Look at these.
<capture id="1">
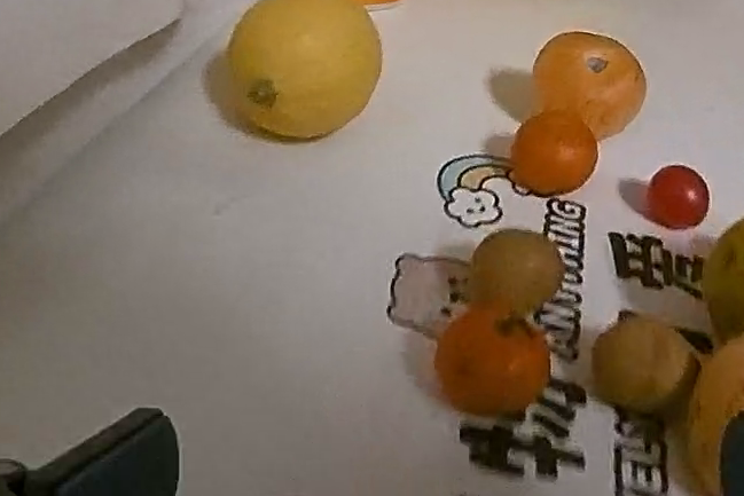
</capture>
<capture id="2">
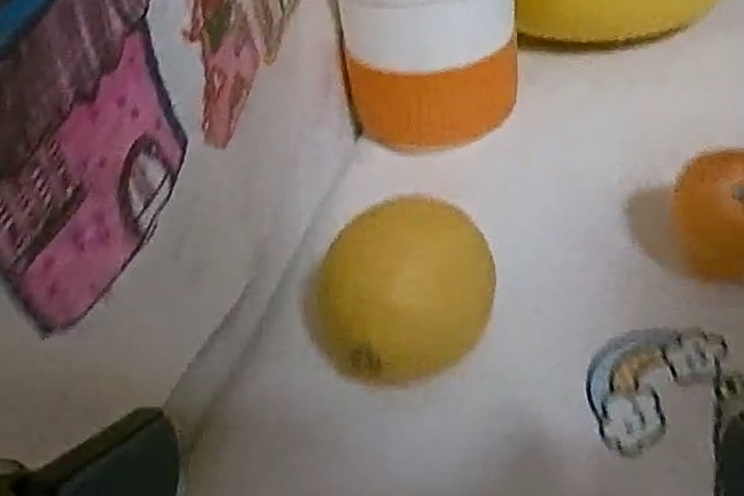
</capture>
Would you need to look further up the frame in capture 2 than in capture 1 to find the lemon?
No

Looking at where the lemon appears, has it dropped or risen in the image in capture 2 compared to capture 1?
Dropped

